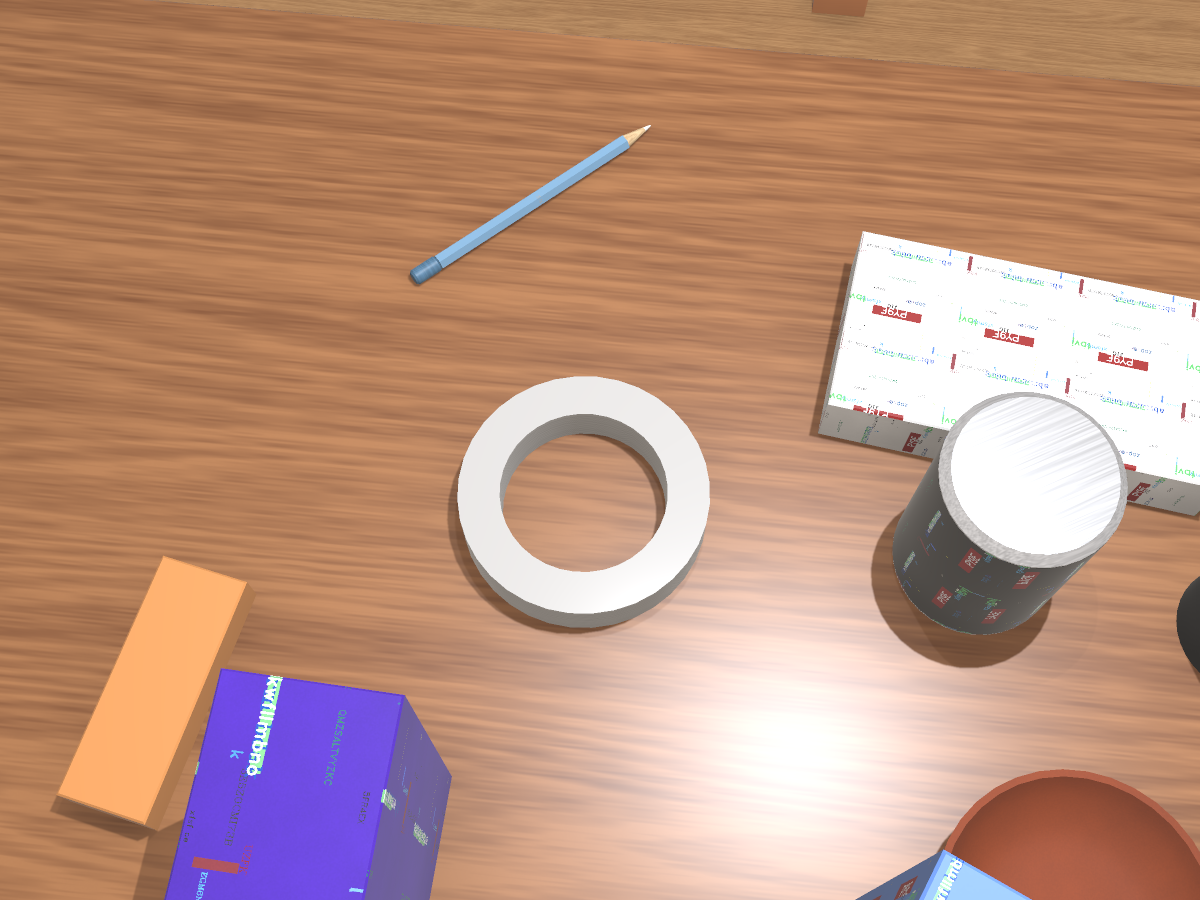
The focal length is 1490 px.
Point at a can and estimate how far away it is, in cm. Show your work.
Position in the image: (1008, 512)
Opposite edges: (940, 447), (1070, 577)
Size in pixels = sqrt((1070 - 940)^2 + (577 - 447)^2) = 184 px
Physical size ≈ 7.2 cm
Distance from the camera = focal length * physical size / size in pixels = 1490 * 7.2 / 184 = 58.3 cm
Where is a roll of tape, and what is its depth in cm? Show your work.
Position in the image: (556, 420)
Opposite edges: (459, 479), (705, 524)
Size in pixels = sqrt((705 - 459)^2 + (524 - 479)^2) = 250 px
Physical size ≈ 11.3 cm
Distance from the camera = focal length * physical size / size in pixels = 1490 * 11.3 / 250 = 67.3 cm
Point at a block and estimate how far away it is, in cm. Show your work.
Position in the image: (158, 693)
Opposite edges: (106, 813), (208, 570)
Size in pixels = sqrt((208 - 106)^2 + (813 - 570)^2) = 264 px
Physical size ≈ 11.0 cm
Distance from the camera = focal length * physical size / size in pixels = 1490 * 11.0 / 264 = 62.1 cm
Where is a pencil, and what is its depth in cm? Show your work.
Position in the image: (524, 207)
Opposite edges: (412, 278), (650, 125)
Size in pixels = sqrt((650 - 412)^2 + (278 - 125)^2) = 283 px
Physical size ≈ 14.8 cm
Distance from the camera = focal length * physical size / size in pixels = 1490 * 14.8 / 283 = 77.9 cm
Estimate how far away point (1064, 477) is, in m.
0.58
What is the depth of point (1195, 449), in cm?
66.6
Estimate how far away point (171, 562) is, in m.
0.66
